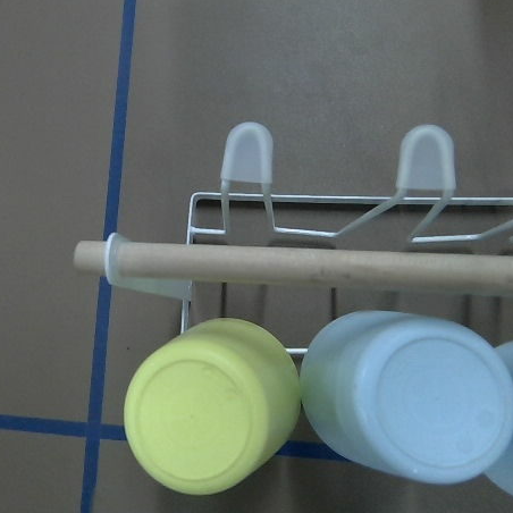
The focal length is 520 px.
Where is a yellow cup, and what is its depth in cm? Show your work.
Pixel: (211, 420)
Edges: (169, 341), (254, 470)
Span in the image = √((254 − 169)² + (470 − 341)²) = 154 px
Real span ≈ 5.7 cm
Depth = focal length × real span ÷ span in the image = 520 × 5.7 ÷ 154 = 19.2 cm
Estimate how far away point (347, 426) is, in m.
0.197
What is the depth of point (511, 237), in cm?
33.3
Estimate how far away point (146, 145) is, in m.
0.392
